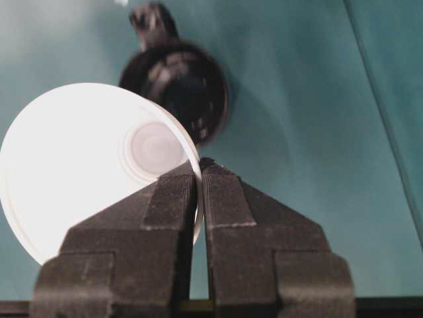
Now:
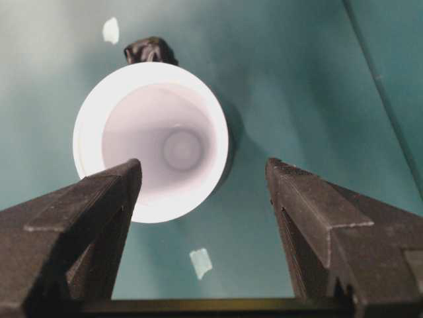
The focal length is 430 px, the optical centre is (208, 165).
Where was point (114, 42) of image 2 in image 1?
[124, 5]
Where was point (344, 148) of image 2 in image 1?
[327, 106]
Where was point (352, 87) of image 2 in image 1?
[338, 51]
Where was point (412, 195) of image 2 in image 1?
[384, 148]
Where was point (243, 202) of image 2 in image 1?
[238, 151]
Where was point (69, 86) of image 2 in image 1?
[81, 43]
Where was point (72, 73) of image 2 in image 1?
[84, 31]
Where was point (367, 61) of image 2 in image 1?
[353, 27]
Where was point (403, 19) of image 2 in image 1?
out of view
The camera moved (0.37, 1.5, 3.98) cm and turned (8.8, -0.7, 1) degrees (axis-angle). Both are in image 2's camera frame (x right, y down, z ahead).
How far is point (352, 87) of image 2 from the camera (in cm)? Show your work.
Same point in image 1: (338, 51)
Lens distortion: small
Corrected for the turn = (338, 51) rotated by (-8.8, 0.7, -1) degrees = (339, 117)
Parallax in y = 117 - 87 = 30 px
Pixels from centre = 117 - 165 = -48 px
Depth = (focal length * move down - pixels from centre * move ahead) / parallax = (430 * 1.5 - (-48) * 3.98) / 30 = (645 - (-191.04)) / 30 = 836.04 / 30 = 27.9 cm
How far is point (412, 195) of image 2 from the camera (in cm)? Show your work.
Same point in image 1: (384, 148)
Lens distortion: small
Corrected for the turn = (384, 148) rotated by (-8.8, 0.7, -1) degrees = (391, 211)
Parallax in x = 391 - 412 = -21 px
Pixels from centre = 391 - 208 = 183 px
Depth = (focal length * move right - pixels from centre * move ahead) / parallax = (430 * 0.37 - 183 * 3.98) / (-21) = (159.1 - 728.34) / (-21) = -569.24 / (-21) = 27.1 cm
